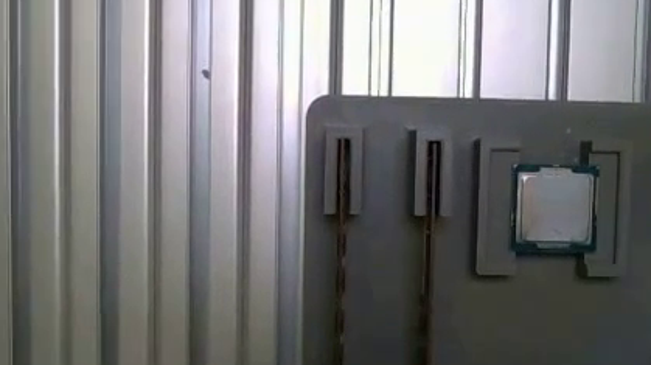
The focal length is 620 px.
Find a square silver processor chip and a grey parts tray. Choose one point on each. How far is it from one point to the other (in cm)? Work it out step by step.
Square silver processor chip: at (557, 196), depth: about 25.5 cm
Grey parts tray: at (570, 333), depth: about 27.1 cm
Offset in the image plane: about 6.2 cm
Depth offset = 27.1 - 25.5 = 1.6 cm
Straight-line distance = sqrt(offset in the image plane^2 + depth offset^2) = sqrt(6.2^2 + 1.6^2) = 6.4 cm
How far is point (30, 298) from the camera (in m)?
0.274
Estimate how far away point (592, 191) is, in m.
0.256
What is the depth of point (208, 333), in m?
0.276
